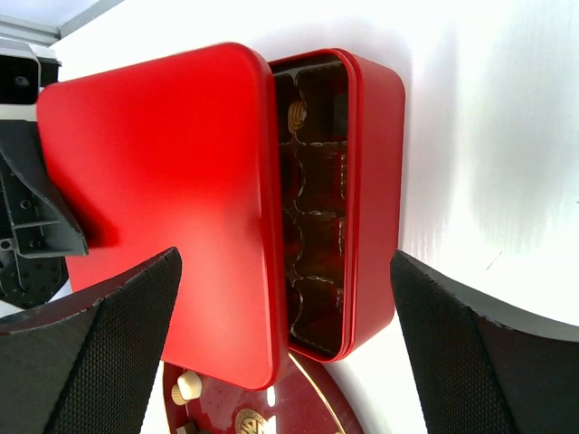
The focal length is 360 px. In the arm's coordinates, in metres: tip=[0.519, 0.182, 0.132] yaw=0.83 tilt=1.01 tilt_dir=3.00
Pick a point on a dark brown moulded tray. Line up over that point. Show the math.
Dark brown moulded tray: pixel (317, 217)
Where the gripper would land: (362, 241)
Offset right in the image ≈ -0.036 m
Offset up in the image ≈ 0.010 m
Image right, in the arm's axes = (cos(yaw), sin(yaw)) = (cos(0.83), sin(0.83)) = (0.675, 0.738)
Image up, in the arm's axes = (-sin(yaw), cos(yaw)) = (-0.738, 0.675)
Move = offset right × image right + offset up × image up = -0.036 × (0.675, 0.738) + 0.010 × (-0.738, 0.675) = (-0.032, -0.020) m
New position = tip + move = (0.519, 0.182) + (-0.032, -0.020) = (0.487, 0.162) m
Length of the move = √((-0.032)² + (-0.020)²) = 0.038 m
Lined up before the move (within 0.02 m)? 0.038 ≥ 0.02, so no
